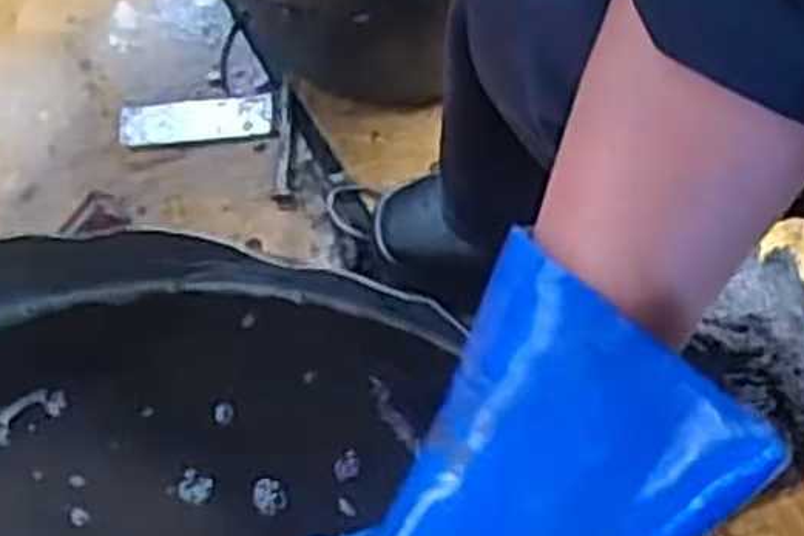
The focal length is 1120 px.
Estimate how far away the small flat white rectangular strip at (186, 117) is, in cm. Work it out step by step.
Edge pixels: (117, 131), (273, 115)
Real size ≈ 12.1 cm
Size in pixels = sqrt((273 - 117)^2 + (131 - 115)^2) = 157 px
Depth = focal length * real size / size in pixels = 1120 * 12.1 / 157 = 86.3 cm
